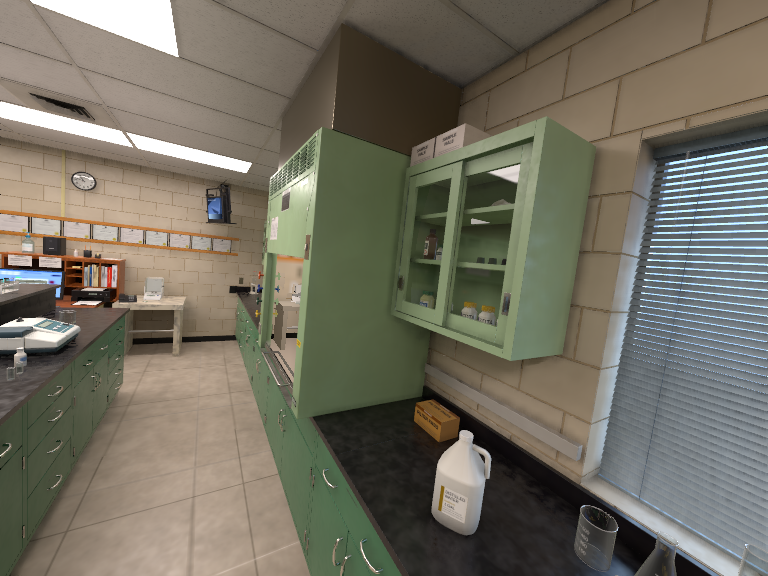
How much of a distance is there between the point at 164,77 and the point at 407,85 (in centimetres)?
164.7

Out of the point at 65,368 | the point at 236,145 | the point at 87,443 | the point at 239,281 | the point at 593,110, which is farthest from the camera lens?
the point at 239,281

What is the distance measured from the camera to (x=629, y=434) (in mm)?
1060

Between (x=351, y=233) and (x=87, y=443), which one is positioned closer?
(x=351, y=233)

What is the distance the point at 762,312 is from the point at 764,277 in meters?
0.10

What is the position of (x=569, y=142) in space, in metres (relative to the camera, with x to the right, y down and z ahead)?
(0.628, -0.492, 0.997)

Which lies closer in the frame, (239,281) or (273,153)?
(273,153)

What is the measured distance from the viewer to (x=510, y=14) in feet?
3.90

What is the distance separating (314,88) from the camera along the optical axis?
5.309 feet

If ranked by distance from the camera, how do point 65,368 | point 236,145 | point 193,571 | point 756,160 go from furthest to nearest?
point 236,145, point 65,368, point 193,571, point 756,160

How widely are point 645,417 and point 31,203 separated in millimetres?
6472

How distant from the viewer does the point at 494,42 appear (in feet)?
4.40

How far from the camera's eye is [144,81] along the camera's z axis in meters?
2.01

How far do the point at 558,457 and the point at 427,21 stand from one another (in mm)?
1880

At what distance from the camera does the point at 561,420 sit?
115.4 centimetres

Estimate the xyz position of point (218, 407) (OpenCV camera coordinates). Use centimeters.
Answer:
(-175.2, 126.5, 312.1)

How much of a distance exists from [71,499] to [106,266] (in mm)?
3440

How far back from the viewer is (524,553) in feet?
2.88

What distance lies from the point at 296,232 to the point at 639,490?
1.81 meters

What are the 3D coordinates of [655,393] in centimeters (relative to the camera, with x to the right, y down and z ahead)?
(93.0, 36.1, 101.0)

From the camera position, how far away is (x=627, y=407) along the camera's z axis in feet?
3.50

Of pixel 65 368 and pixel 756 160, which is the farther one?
pixel 65 368

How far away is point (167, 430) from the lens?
104.63 inches
